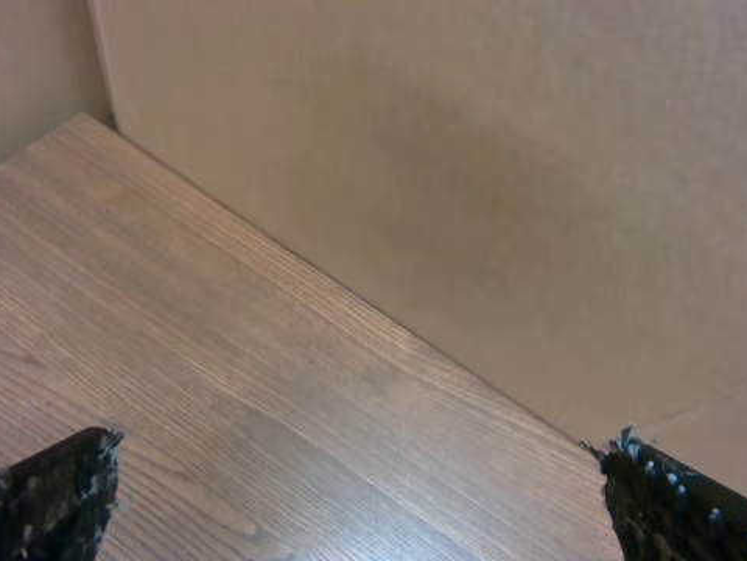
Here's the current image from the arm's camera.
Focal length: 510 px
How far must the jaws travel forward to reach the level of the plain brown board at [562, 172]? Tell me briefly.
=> Around 27.4 cm to go.
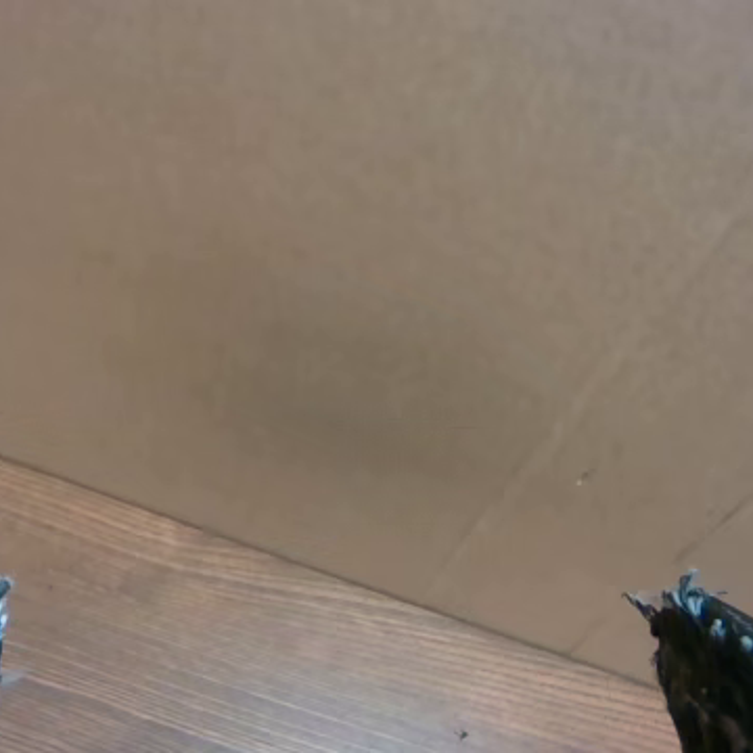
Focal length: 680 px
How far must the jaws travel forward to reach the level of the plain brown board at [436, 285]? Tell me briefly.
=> Around 30.5 cm to go.
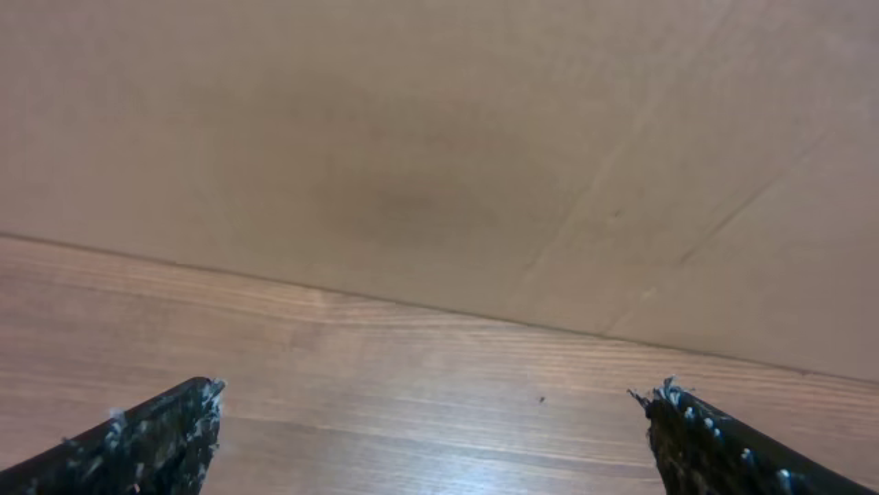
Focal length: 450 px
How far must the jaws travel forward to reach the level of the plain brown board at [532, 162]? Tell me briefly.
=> Around 29.5 cm to go.
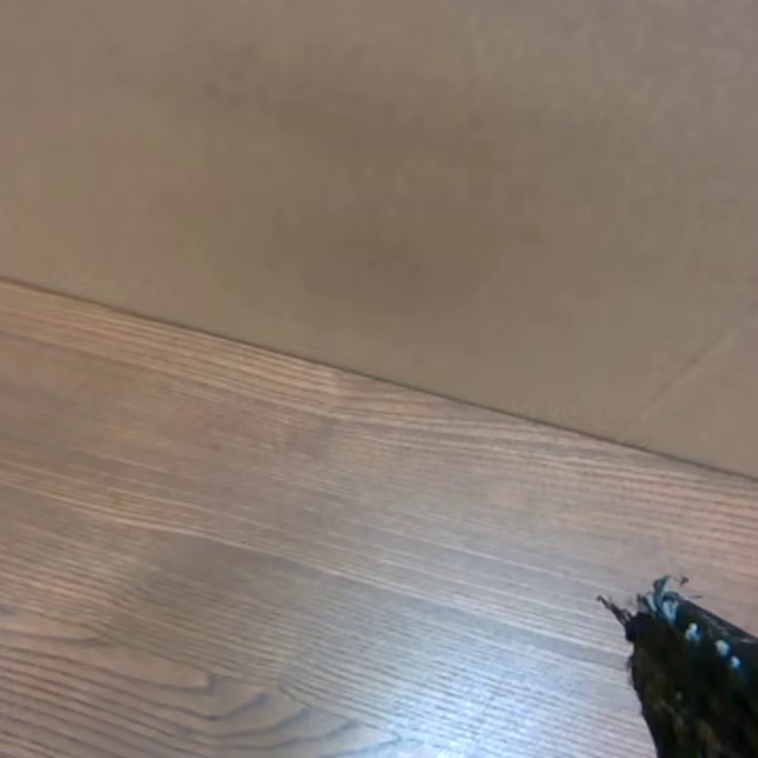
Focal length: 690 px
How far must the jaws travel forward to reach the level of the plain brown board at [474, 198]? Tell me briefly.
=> Around 31.7 cm to go.
